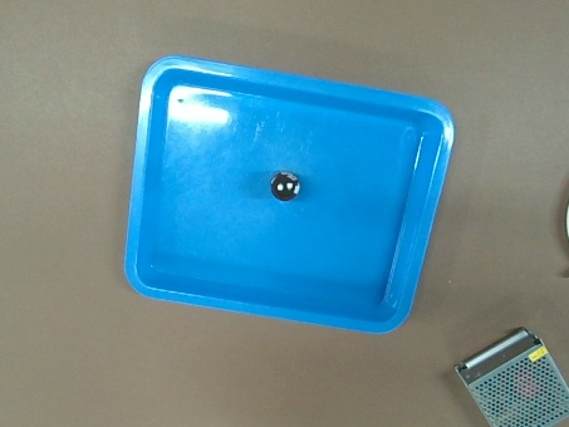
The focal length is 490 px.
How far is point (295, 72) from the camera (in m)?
0.53
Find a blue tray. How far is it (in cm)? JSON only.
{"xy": [332, 255], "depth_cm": 58.0}
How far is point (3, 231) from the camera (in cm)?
57.5
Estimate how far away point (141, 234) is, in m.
0.55
